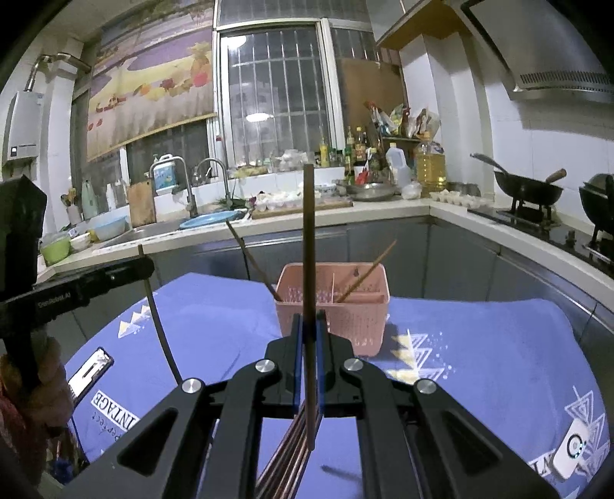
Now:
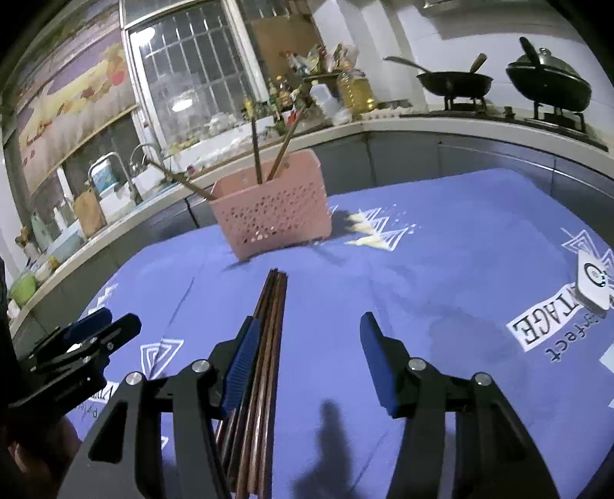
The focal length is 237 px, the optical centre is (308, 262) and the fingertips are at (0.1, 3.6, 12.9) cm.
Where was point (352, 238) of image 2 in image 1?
[394, 367]
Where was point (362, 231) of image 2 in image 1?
[405, 361]
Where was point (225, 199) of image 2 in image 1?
[290, 305]
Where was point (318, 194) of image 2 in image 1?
[380, 322]
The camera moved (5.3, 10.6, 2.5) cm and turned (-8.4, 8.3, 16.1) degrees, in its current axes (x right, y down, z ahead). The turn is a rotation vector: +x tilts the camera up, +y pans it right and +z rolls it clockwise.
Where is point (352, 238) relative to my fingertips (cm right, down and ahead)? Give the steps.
Match in image 1: (394, 367)
Lens distortion: too large to triangulate
Estimated depth ≈ 32.6 cm
Right of the camera = (x - centre x) * depth / focal length = (352 - 308) * 32.6 / 237 = 6.1 cm
Down from the camera = (y - centre y) * depth / focal length = (238 - 262) * 32.6 / 237 = -3.3 cm
Offset = (right, down, depth) - fingertips = (6.1, -3.3, 32.6) - (0.1, 3.6, 12.9) = (6.0, -6.9, 19.7) cm
If I closed now, would that point be between the fingertips? no
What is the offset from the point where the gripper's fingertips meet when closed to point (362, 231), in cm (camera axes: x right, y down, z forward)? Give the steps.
Match in image 1: (405, 361)
Lens distortion: too large to triangulate
Estimated depth ≈ 33.6 cm
Right of the camera ≈ 7.9 cm
Down from the camera ≈ -4.5 cm
Offset = (right, down, depth) - fingertips = (7.9, -4.5, 33.6) - (0.1, 3.6, 12.9) = (7.8, -8.1, 20.7) cm
If I closed now, would that point be between the fingertips? no
